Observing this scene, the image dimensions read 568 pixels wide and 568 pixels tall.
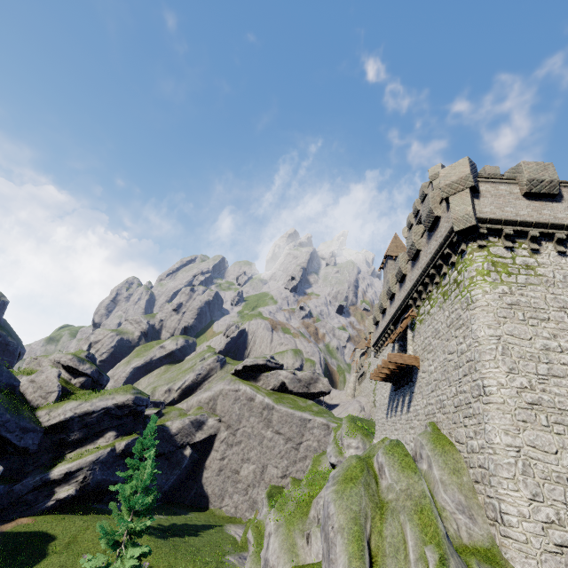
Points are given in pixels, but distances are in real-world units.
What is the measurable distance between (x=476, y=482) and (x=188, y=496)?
46576 millimetres

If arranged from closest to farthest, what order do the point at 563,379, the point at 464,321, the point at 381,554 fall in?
1. the point at 381,554
2. the point at 563,379
3. the point at 464,321

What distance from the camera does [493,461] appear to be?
30.0 feet

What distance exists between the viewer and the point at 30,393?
35031 millimetres

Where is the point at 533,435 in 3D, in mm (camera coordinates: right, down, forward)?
(7862, 4762, 8938)

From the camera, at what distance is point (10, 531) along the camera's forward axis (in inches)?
1014

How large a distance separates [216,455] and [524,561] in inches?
1798

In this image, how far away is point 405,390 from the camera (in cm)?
1900

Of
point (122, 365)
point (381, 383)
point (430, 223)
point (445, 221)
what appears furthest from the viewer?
point (122, 365)

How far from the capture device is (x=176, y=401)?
55.1 meters

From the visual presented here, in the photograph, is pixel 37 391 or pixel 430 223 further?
pixel 37 391

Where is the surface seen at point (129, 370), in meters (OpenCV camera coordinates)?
(-36.91, 20.62, 67.69)

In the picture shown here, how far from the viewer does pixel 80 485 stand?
30.9 m

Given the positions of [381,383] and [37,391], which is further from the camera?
[37,391]

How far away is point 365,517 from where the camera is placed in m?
8.59

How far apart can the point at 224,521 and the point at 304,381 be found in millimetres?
24312

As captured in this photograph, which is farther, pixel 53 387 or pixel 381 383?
pixel 53 387

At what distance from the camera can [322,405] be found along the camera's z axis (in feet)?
201

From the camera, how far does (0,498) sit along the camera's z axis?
28516 mm

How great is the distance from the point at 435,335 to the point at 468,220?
6.04 m

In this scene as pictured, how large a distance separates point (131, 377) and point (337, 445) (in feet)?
190

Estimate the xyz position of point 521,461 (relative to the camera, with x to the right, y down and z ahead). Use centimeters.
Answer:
(724, 542, 866)

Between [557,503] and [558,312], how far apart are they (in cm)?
635
